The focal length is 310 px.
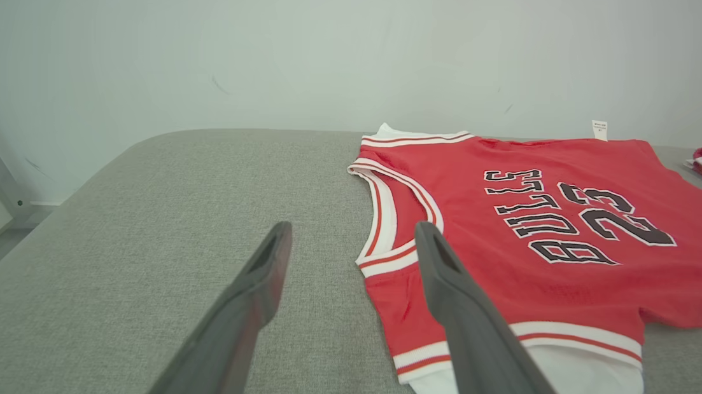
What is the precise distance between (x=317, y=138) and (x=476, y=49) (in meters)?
0.35

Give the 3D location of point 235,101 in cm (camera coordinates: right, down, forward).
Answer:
(-21.8, -17.9, 58.6)

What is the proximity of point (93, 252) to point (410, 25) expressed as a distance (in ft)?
1.78

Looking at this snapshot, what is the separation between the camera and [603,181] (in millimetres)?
343

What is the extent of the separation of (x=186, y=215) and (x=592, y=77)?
736 mm

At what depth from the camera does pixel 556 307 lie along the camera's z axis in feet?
0.67

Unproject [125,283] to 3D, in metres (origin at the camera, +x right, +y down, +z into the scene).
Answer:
(-0.160, 0.062, 0.216)

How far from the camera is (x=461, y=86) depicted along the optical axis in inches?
23.29

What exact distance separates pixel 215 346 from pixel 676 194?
48.4 centimetres

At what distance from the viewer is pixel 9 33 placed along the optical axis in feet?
1.63

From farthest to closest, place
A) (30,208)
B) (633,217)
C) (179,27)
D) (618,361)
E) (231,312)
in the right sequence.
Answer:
(30,208), (179,27), (633,217), (618,361), (231,312)

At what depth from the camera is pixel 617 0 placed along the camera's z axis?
0.52m

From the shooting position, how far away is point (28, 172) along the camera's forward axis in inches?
25.15

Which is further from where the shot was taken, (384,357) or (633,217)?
(633,217)

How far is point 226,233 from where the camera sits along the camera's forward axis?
0.835 ft

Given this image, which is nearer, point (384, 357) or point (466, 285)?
point (466, 285)

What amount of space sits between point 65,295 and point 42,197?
68.5 centimetres

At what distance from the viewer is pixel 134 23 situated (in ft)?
1.66

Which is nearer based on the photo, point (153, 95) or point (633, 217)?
point (633, 217)

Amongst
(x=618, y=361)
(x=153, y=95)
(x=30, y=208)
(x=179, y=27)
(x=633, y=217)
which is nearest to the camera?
(x=618, y=361)

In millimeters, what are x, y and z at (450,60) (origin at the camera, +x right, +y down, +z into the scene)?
(180, -248, 565)

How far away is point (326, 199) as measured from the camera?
29.5cm

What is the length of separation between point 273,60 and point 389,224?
0.43m
